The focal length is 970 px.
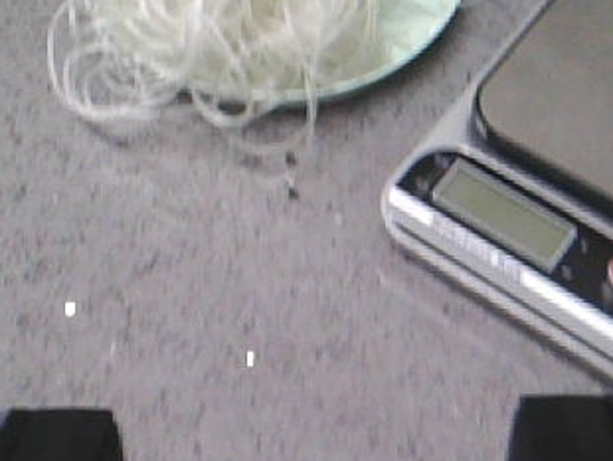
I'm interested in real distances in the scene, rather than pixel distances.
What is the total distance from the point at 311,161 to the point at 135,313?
0.101 meters

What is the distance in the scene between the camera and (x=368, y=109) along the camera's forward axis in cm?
43.5

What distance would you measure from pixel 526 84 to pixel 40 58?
0.710 feet

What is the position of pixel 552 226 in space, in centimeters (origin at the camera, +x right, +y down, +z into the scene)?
(9.6, -0.2, 38.3)

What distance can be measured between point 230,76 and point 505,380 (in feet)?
0.535

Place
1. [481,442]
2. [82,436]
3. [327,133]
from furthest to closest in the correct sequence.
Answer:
[327,133]
[481,442]
[82,436]

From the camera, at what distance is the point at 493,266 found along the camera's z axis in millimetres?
375

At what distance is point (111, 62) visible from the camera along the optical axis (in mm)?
437

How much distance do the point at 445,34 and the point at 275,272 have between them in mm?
148

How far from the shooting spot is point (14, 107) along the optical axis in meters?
0.427

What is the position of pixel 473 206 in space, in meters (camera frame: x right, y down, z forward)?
(0.066, -0.009, 0.386)

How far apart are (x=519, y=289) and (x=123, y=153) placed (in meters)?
0.175

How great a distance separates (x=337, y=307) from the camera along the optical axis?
0.386 meters

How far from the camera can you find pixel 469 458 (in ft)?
1.177

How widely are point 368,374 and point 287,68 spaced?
0.129 metres

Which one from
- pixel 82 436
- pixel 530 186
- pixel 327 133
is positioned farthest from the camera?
pixel 327 133

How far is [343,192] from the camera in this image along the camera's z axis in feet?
1.353

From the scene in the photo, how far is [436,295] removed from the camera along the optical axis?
1.282ft

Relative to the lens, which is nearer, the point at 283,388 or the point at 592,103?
the point at 283,388

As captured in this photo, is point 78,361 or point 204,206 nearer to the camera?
point 78,361

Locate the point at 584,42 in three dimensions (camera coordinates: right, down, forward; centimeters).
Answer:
(11.7, -7.9, 41.1)

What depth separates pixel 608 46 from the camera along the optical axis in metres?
0.411

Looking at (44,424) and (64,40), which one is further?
(64,40)
